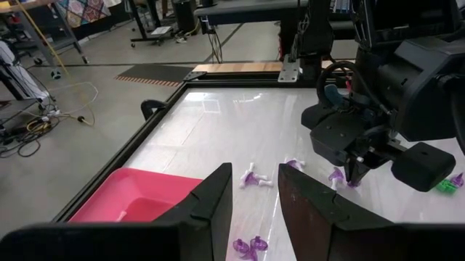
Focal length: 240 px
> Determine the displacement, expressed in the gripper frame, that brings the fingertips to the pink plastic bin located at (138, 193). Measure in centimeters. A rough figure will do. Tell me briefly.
Roughly 18 cm to the left, 18 cm down and 25 cm forward.
